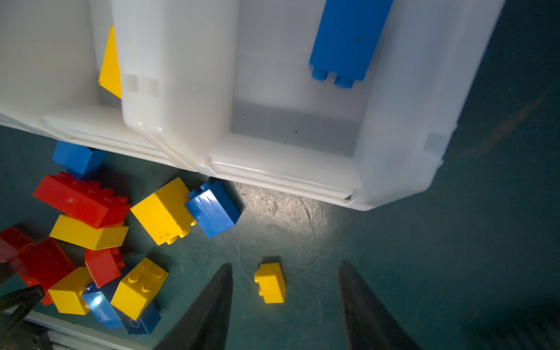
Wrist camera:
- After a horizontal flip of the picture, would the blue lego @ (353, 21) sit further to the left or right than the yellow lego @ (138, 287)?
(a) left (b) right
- a
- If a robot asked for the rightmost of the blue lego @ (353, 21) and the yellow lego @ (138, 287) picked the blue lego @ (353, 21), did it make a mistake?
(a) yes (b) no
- b
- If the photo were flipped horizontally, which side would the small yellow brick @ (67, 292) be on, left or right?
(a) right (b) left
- a
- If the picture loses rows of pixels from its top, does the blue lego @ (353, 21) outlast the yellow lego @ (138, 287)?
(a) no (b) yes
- a
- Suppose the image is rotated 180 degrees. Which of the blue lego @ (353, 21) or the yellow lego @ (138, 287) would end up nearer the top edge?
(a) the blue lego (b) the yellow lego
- b
